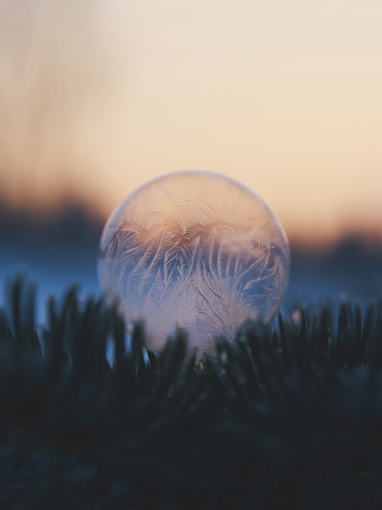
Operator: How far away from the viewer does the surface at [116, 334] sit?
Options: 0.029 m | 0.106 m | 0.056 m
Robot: 0.106 m
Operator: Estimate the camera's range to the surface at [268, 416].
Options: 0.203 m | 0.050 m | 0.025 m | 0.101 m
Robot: 0.101 m
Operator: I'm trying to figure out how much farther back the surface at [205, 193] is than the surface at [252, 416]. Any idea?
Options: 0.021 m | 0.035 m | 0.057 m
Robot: 0.057 m
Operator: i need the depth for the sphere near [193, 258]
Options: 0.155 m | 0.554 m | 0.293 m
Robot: 0.155 m
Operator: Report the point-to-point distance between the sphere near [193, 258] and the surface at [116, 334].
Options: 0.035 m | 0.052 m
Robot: 0.052 m
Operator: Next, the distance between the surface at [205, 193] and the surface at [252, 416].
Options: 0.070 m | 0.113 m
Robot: 0.070 m
